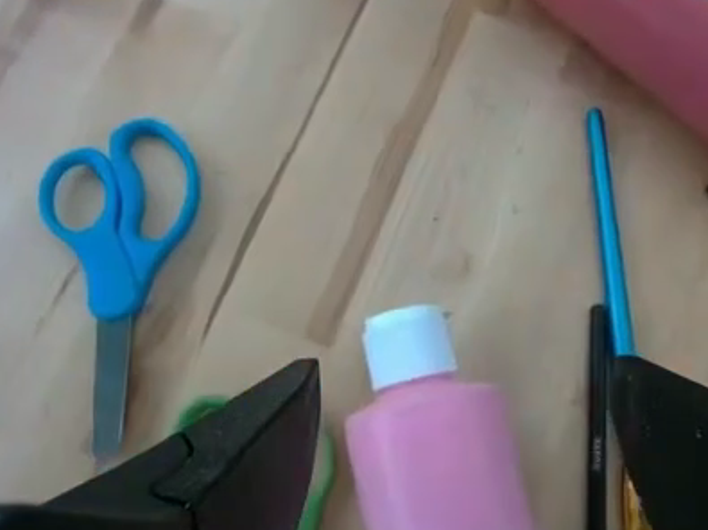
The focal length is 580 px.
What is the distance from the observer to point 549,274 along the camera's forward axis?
0.21 meters

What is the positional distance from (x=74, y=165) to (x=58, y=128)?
0.02 metres

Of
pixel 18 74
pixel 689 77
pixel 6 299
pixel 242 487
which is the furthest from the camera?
pixel 18 74

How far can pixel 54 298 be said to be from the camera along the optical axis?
0.723 feet

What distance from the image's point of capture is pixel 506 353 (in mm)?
204

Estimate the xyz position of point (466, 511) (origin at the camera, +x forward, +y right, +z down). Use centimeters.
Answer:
(15.8, 3.2, 6.9)

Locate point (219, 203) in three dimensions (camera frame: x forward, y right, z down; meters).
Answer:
(0.227, -0.050, -0.023)

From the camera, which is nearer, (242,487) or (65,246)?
(242,487)

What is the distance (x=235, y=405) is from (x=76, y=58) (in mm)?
215

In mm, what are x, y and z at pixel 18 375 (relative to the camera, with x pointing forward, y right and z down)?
(213, -116, 39)

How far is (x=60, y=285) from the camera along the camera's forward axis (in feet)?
0.73

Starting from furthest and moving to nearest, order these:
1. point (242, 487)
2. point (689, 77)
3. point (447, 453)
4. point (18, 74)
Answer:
point (18, 74), point (689, 77), point (447, 453), point (242, 487)

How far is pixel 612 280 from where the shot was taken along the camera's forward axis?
0.20 m

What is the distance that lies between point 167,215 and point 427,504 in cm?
14.1

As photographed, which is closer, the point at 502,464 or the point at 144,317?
the point at 502,464

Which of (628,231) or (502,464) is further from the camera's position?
(628,231)

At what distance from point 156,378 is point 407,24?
0.17m

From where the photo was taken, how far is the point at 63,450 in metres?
0.20

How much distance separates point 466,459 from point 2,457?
157 millimetres

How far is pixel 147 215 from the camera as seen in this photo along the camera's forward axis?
22.7 cm

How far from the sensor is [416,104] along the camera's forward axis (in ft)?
0.77

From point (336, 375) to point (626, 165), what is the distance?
0.456ft

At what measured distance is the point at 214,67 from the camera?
0.24m
